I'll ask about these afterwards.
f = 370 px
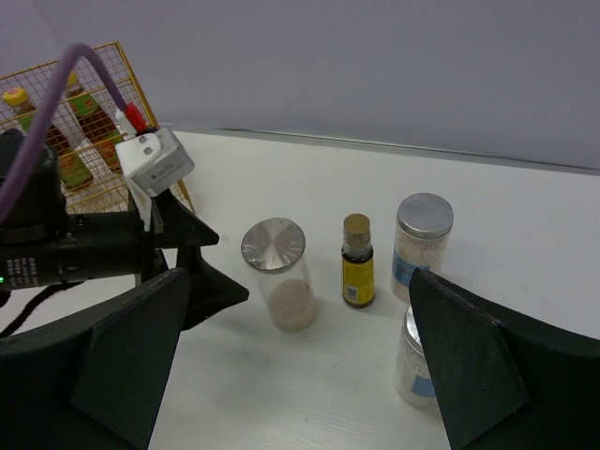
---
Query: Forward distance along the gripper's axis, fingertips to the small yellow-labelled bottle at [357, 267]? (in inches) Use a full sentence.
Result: Depth-wise, along the approach, the small yellow-labelled bottle at [357, 267] lies in front of the fingers by 6.1 inches.
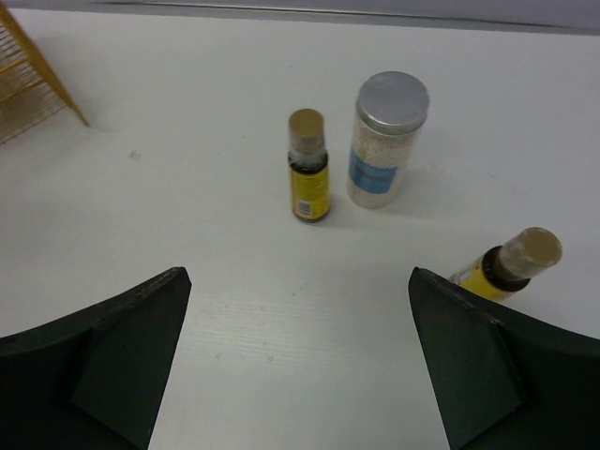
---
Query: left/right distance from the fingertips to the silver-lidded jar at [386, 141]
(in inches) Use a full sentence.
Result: Relative to the jaws, the side-to-side position of the silver-lidded jar at [386, 141] is 2.8 inches right.
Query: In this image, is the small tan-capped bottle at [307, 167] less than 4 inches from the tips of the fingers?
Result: No
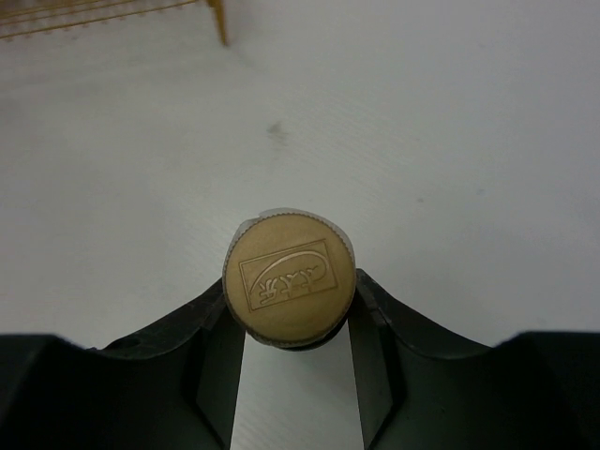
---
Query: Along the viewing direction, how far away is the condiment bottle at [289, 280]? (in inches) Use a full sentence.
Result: The estimated depth of the condiment bottle at [289, 280] from the camera is 3.8 inches.
